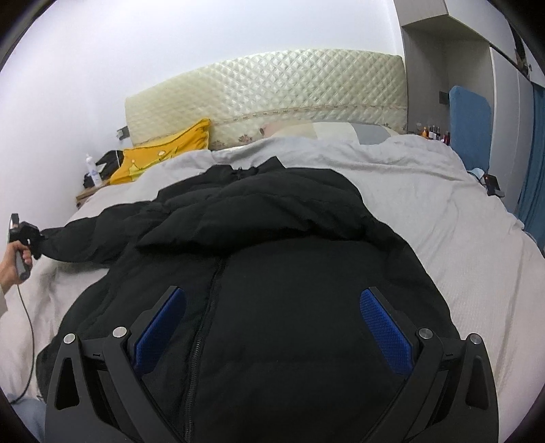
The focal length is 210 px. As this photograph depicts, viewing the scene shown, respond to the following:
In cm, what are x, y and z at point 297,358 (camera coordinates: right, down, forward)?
(2.2, 11.2, 15.3)

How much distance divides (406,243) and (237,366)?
9.72 inches

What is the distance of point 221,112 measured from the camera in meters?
0.971

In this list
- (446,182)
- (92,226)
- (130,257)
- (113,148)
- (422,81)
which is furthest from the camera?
(113,148)

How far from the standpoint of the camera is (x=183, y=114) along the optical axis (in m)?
0.968

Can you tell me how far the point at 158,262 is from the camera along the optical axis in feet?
0.953

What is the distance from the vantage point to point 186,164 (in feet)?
2.085

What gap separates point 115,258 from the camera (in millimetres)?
346

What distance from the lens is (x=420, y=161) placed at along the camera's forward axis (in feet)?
1.721

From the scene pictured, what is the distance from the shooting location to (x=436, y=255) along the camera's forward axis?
0.274 meters

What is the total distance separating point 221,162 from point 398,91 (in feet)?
3.366

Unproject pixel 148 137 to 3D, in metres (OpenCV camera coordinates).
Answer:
(-0.753, -0.550, 1.033)

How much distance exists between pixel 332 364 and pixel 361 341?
0.037 meters

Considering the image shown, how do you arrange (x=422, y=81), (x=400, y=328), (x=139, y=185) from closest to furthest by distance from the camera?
(x=400, y=328) < (x=139, y=185) < (x=422, y=81)

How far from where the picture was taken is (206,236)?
0.277 metres

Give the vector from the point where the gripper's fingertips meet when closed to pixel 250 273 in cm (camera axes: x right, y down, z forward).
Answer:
(-2.6, 1.9, 12.1)

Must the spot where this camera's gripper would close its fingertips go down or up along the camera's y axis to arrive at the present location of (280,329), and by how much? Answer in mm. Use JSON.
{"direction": "down", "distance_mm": 59}

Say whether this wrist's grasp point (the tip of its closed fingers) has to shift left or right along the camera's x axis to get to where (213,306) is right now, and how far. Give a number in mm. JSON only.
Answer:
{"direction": "left", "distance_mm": 63}

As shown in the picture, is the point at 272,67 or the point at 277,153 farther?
the point at 272,67

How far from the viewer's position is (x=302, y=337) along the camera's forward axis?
17.1 cm

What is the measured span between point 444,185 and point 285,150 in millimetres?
504

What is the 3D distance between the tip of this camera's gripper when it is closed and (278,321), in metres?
0.080

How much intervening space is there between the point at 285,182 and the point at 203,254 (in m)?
0.166

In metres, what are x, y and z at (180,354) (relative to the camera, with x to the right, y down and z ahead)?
(-0.086, 0.121, 0.159)

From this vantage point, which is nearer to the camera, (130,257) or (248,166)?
(130,257)

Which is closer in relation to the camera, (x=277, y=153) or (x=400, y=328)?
(x=400, y=328)

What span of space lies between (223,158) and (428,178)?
0.631 meters
